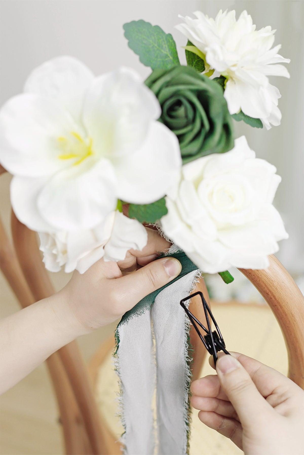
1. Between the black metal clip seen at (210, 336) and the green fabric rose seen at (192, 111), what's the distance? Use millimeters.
217 millimeters
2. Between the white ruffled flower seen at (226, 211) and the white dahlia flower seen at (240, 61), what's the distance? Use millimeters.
114 millimeters
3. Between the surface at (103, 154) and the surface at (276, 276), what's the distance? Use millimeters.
209 millimeters
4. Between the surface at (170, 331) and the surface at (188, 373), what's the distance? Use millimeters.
56 millimeters
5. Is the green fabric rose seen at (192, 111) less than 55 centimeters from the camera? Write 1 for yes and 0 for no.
1
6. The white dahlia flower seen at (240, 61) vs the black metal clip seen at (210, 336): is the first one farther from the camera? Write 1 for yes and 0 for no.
0
